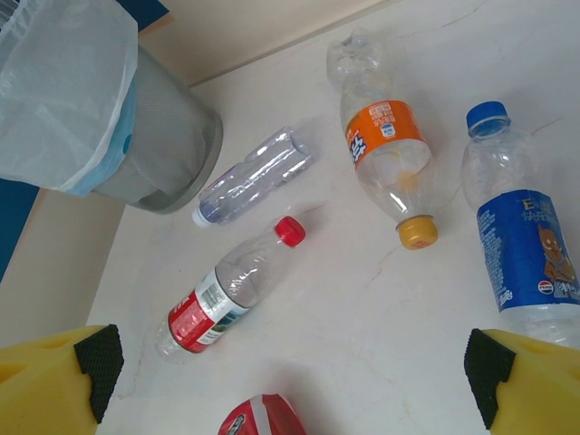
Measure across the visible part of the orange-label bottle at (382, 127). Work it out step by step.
Actual size: about 6.4 cm
Endpoints: (347, 142), (413, 116)
Apparent size = sqrt((413 - 347)^2 + (142 - 116)^2) = 71 px
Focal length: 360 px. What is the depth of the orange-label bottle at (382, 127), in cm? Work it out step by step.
Distance = focal length * actual size / apparent size = 360 * 6.4 / 71 = 32.5 cm
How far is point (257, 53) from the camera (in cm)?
62.4
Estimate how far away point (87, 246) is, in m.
0.72
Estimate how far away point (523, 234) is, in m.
0.23
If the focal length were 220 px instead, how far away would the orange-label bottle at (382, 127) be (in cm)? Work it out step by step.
Distance = focal length * actual size / apparent size = 220 * 6.4 / 71 = 19.8 cm
